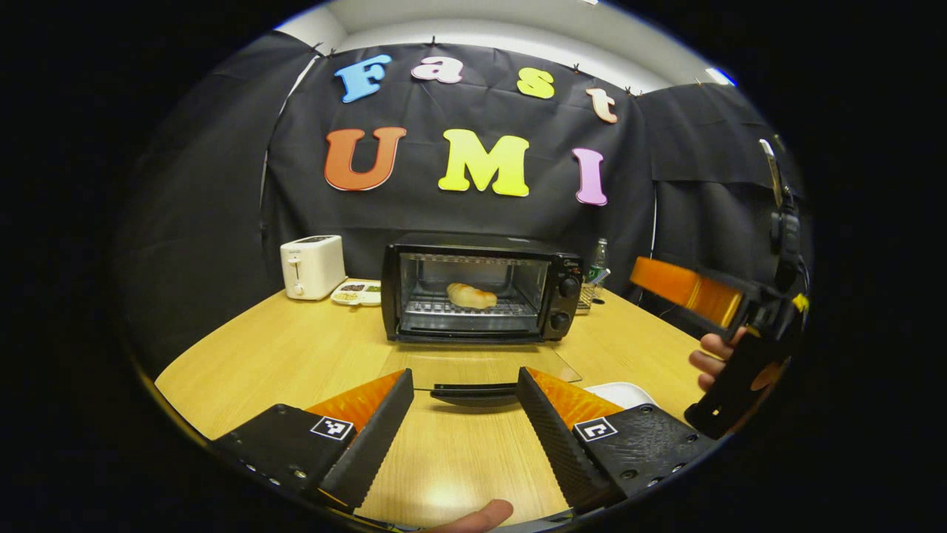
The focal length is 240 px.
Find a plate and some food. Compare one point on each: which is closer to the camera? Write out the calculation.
Plate: at (356, 293), depth: about 55.8 cm
Food: at (468, 297), depth: about 40.6 cm
Comparison: 40.6 < 55.8
Answer: food
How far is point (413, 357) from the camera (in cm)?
34.1
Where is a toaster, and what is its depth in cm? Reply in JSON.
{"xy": [311, 256], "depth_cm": 46.9}
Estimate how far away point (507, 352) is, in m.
0.380
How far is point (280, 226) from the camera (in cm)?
67.6
